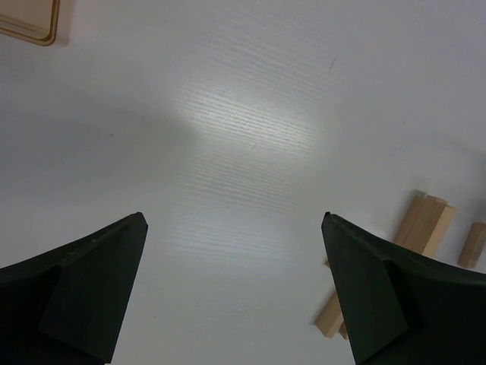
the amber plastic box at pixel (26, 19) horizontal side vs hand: Left.
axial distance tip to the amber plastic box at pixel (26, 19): 5.1 inches.
